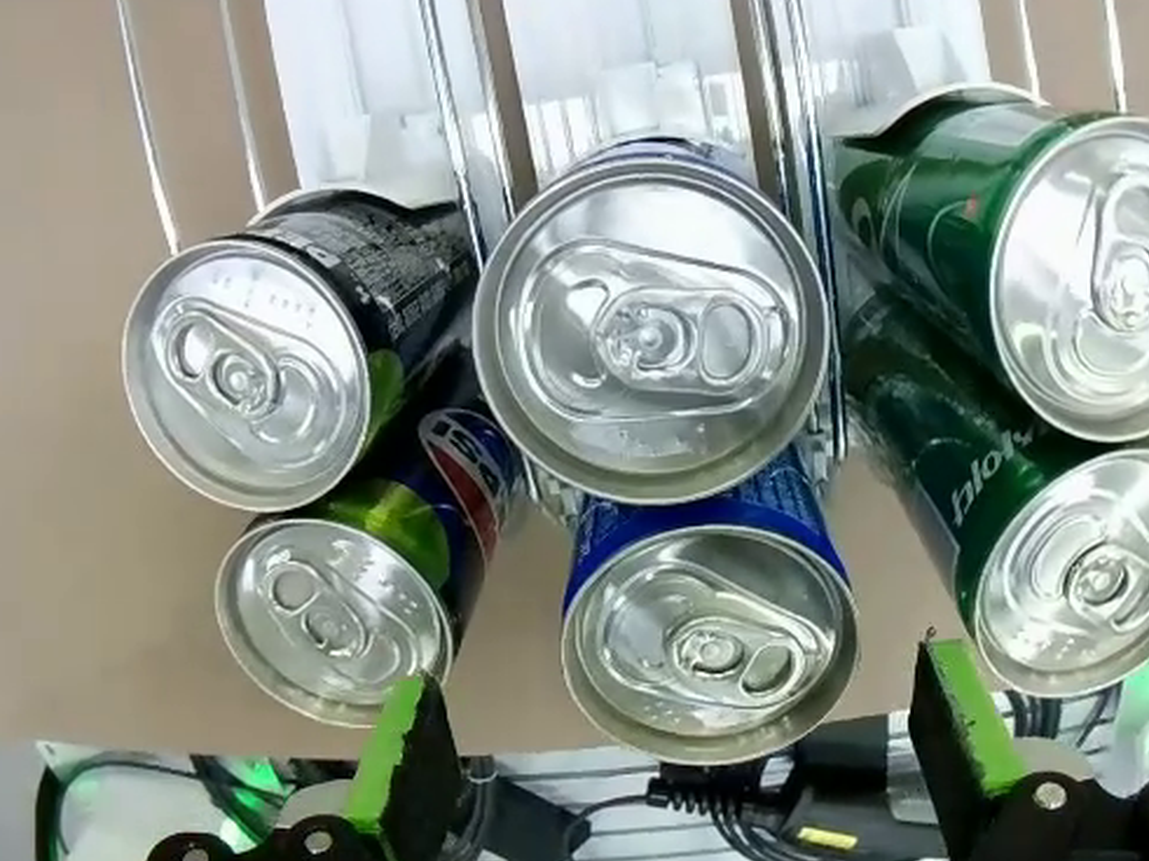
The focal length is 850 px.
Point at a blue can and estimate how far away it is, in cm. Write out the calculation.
Pixel: (710, 630)
Edge pixels: (562, 655), (849, 585)
Apparent size = sqrt((849 - 562)^2 + (655 - 585)^2) = 295 px
True size ≈ 4.9 cm
Depth = focal length * true size / apparent size = 850 * 4.9 / 295 = 14.1 cm
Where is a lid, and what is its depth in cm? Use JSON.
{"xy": [326, 614], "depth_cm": 15.9}
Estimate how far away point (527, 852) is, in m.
0.53
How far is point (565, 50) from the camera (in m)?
0.23
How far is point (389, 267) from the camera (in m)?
0.16
